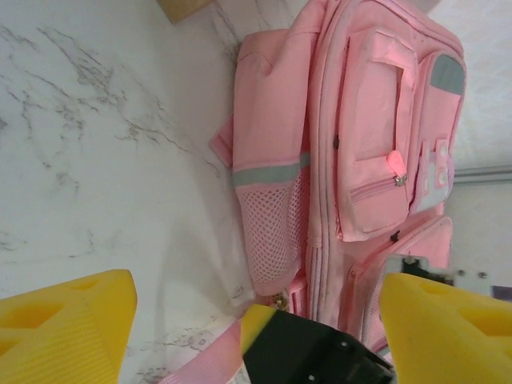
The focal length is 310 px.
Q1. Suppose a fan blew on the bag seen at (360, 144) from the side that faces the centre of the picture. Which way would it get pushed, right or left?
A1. right

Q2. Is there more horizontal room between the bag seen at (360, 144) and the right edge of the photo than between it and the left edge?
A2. no

